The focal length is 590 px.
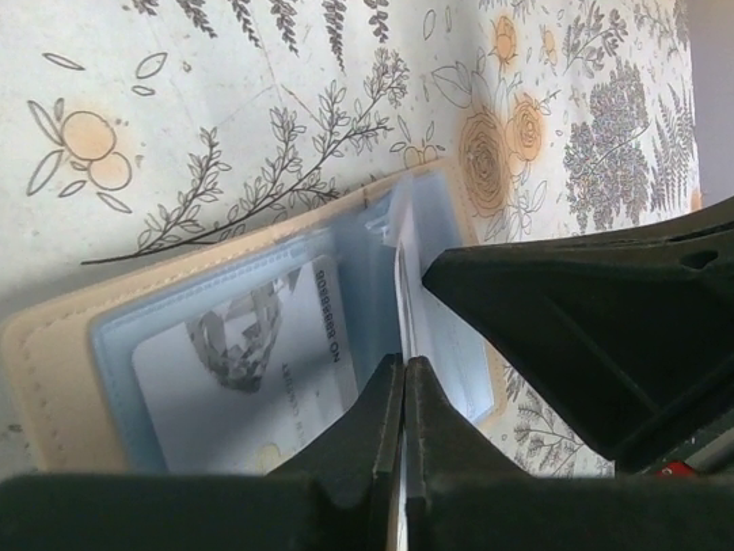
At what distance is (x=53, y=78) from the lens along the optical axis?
11.6 centimetres

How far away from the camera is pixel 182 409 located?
129 millimetres

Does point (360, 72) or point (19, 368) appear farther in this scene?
point (360, 72)

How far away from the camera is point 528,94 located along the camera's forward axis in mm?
261

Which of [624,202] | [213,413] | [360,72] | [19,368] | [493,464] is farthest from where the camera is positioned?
[624,202]

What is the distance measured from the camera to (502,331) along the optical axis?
7.14 inches

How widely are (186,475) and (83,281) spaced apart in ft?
0.319

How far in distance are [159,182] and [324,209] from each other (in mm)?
48

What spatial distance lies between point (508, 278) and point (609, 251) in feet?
0.100

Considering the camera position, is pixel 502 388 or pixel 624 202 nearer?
pixel 502 388

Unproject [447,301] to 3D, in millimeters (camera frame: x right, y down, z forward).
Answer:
(26, 9, 187)

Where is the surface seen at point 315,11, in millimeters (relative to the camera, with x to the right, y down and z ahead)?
(-14, -73, 165)

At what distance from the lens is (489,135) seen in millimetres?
235

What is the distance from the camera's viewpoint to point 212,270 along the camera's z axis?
0.446 feet

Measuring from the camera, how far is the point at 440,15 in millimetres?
209

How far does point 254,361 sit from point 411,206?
7.7 centimetres

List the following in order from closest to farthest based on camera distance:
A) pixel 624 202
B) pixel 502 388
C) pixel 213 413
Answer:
pixel 213 413 < pixel 502 388 < pixel 624 202

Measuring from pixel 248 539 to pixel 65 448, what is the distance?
0.316 feet

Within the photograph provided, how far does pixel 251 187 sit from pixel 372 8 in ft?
0.249

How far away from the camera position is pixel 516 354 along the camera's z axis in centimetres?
18.0

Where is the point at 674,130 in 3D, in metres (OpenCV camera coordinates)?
(0.247, -0.116, 0.449)

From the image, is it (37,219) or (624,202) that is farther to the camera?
(624,202)

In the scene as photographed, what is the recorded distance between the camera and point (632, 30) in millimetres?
370
